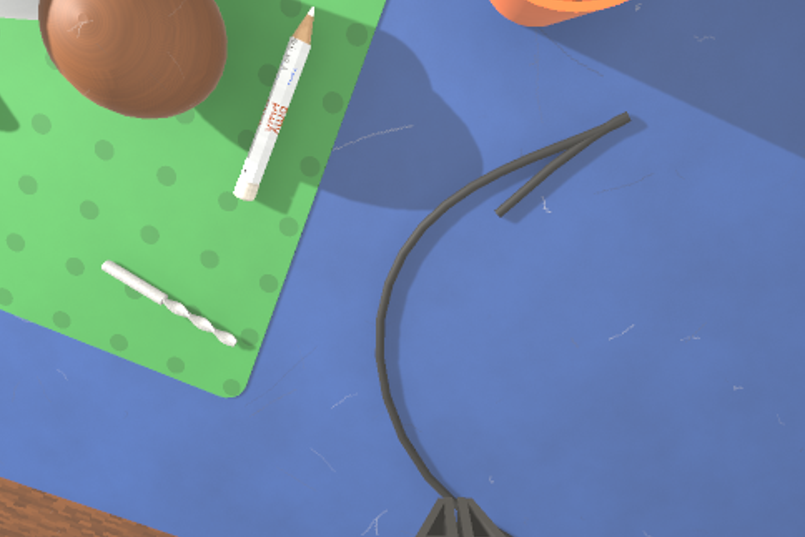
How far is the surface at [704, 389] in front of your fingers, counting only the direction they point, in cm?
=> 16.5 cm
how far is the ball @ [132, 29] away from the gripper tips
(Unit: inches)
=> 8.0 in
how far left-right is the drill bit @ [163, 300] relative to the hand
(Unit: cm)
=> 14.7 cm to the left
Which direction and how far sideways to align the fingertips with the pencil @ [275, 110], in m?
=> 0.077 m to the left
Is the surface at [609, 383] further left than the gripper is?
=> no
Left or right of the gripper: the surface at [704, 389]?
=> right
